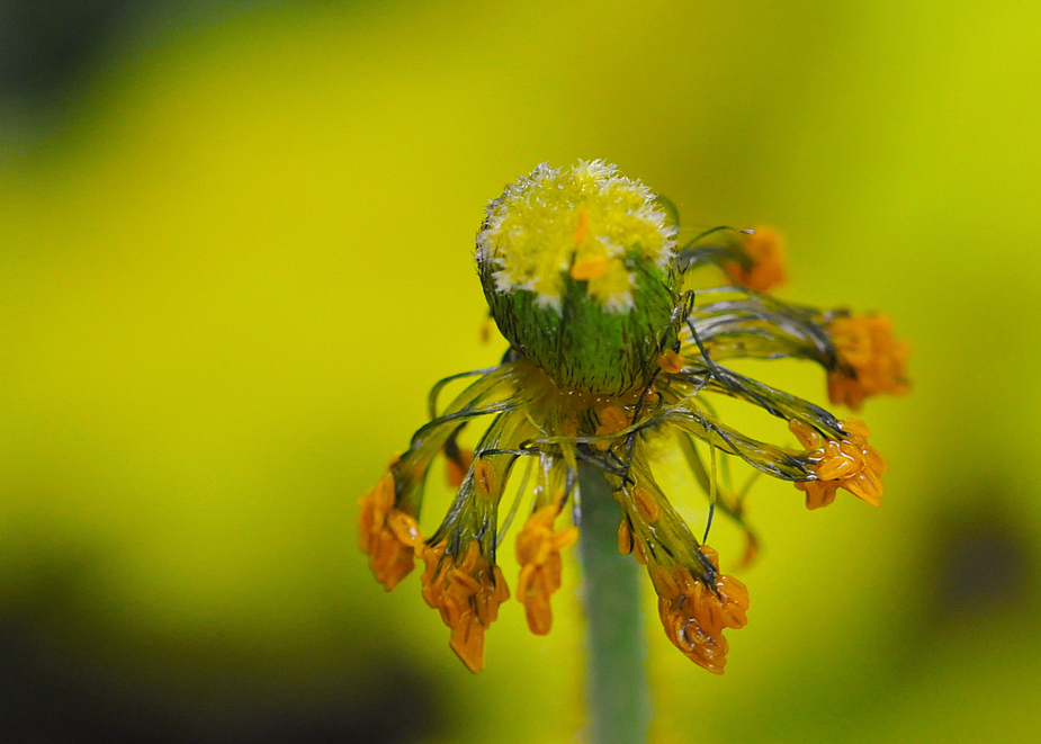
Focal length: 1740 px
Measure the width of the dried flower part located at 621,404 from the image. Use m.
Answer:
0.019
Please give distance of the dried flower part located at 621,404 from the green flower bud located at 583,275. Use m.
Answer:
0.008
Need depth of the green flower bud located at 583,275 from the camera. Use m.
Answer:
0.061
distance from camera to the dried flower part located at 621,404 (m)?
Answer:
0.068
